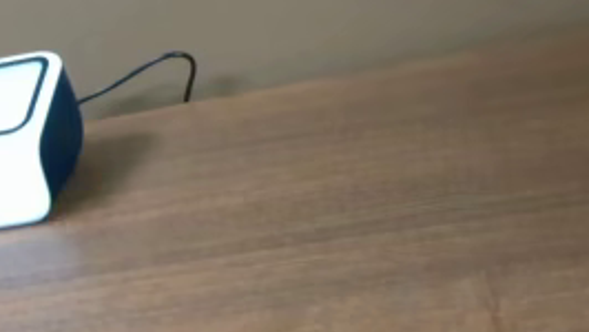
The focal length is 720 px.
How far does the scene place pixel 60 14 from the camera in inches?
24.13

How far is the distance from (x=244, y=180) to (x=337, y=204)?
0.270 ft

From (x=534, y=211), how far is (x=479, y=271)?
0.191 feet

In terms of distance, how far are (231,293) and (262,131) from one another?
187 millimetres

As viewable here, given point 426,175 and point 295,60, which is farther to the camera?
point 295,60

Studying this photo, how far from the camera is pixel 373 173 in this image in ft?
1.582

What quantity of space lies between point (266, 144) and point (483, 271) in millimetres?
217

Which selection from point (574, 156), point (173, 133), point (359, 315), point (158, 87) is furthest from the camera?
point (158, 87)

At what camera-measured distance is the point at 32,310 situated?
0.436m

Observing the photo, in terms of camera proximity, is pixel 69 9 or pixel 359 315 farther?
pixel 69 9

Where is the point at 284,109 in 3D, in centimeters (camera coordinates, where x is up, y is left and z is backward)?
(4.7, 0.8, -59.3)

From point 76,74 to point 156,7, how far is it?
3.92 inches

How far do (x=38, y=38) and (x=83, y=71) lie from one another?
47 mm

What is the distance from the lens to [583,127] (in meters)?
0.474

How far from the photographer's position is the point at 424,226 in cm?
42.4

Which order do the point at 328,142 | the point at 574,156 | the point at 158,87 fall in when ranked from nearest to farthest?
the point at 574,156, the point at 328,142, the point at 158,87

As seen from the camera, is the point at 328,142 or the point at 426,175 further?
the point at 328,142

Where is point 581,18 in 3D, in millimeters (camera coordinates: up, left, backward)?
(128, -249, -607)

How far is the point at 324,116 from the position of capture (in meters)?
0.571

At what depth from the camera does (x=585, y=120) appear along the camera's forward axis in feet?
1.580

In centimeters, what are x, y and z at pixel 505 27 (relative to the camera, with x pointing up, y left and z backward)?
(12.1, -18.5, -61.3)

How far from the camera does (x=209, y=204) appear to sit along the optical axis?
49.4cm

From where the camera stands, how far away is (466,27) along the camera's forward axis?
0.614 metres
